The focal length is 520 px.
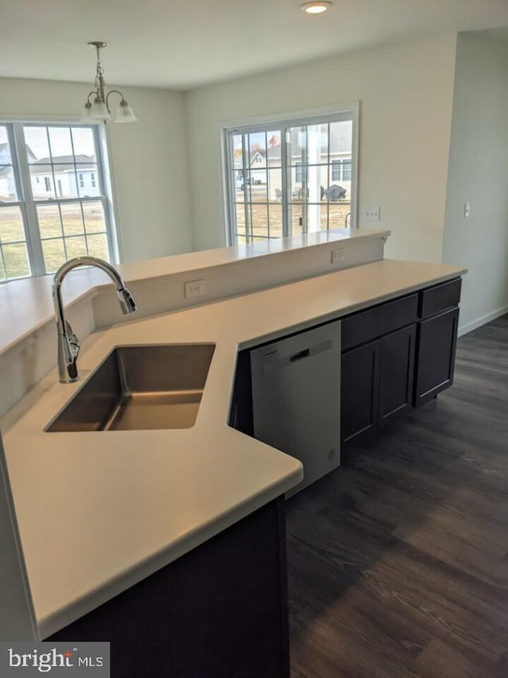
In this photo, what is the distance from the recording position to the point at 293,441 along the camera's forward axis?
2.40 m

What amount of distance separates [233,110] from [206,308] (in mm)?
4004

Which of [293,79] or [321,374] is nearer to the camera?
[321,374]

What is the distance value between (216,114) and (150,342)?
471cm

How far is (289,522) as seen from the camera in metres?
2.36

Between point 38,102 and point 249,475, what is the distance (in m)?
5.41

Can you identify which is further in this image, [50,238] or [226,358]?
[50,238]

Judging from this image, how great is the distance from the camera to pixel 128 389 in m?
2.04

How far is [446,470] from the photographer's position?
2.74m

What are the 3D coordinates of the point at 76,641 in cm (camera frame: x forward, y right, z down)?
(85, -29, 49)

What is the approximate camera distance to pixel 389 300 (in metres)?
2.76

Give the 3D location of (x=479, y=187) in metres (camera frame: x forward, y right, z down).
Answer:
(4.64, 2.01, -1.35)

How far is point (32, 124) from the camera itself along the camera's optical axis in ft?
17.6

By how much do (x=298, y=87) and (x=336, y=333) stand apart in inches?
139

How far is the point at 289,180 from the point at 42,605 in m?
5.22

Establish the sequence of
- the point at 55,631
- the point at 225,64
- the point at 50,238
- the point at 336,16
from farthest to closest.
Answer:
the point at 50,238
the point at 225,64
the point at 336,16
the point at 55,631

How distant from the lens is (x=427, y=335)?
10.2 ft

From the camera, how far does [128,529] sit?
37.9 inches

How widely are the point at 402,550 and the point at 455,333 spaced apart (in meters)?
1.63

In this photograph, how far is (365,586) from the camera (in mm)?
1976

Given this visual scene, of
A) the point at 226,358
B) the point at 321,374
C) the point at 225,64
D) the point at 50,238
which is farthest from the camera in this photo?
the point at 50,238

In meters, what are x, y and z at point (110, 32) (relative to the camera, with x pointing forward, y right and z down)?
(3.57, -0.98, -2.10)

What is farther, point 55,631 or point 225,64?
point 225,64
